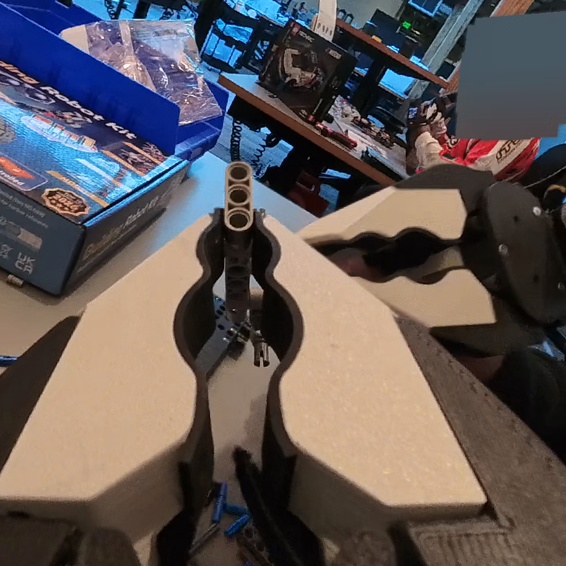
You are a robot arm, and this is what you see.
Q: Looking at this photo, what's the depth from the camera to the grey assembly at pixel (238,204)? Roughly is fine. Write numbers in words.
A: Thirteen centimetres.
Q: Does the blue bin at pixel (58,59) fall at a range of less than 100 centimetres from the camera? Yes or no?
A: Yes.
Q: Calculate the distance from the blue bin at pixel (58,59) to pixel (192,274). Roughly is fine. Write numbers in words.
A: Forty-nine centimetres.
